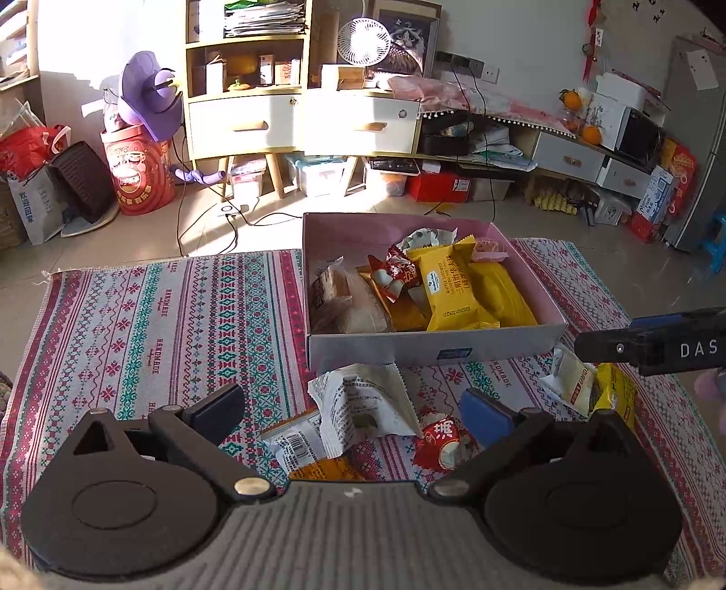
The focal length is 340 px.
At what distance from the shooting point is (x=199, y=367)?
269 millimetres

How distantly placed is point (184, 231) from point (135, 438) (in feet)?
3.50

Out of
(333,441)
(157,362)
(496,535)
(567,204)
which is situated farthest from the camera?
(567,204)

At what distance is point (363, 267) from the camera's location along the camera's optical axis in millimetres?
374

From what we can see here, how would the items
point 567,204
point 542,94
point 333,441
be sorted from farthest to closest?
point 567,204 → point 542,94 → point 333,441

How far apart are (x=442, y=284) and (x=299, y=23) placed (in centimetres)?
94.1

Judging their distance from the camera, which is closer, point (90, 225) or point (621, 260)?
point (90, 225)

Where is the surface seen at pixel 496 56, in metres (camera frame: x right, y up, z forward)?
(0.625, 1.105, 1.066)

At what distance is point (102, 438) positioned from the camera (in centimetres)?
7.4

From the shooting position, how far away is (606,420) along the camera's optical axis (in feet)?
0.24

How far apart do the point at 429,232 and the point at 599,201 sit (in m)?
1.61

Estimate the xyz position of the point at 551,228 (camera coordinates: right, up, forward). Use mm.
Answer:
(862, 354, 1257)

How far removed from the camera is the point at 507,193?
4.663ft

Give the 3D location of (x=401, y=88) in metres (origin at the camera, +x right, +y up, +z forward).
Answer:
(0.161, 0.734, 0.939)

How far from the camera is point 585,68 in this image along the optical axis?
106.5 centimetres

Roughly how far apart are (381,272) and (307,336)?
0.328 feet

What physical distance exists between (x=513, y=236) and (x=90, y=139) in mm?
1754

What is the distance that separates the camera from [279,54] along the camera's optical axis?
0.88m

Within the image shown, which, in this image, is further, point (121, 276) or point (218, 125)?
point (218, 125)

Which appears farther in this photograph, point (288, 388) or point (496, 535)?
point (288, 388)

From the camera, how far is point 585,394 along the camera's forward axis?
0.852 ft

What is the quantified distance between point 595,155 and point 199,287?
169.9 cm

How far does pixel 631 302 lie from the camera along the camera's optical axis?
100.2 cm
